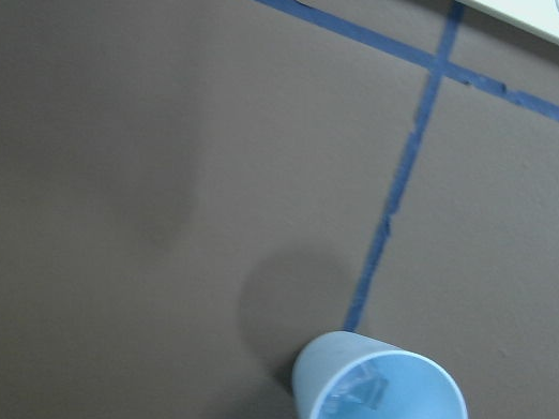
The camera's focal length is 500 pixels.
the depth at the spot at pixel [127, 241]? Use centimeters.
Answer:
28.9 centimeters
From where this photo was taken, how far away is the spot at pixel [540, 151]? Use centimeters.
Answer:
33.8 centimeters
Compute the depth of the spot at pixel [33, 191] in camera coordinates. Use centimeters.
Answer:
27.9 centimeters
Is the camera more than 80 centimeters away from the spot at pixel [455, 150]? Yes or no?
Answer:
no
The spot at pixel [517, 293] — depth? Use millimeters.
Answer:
336 millimeters
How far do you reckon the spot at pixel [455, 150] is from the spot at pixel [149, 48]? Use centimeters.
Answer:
20.1 centimeters
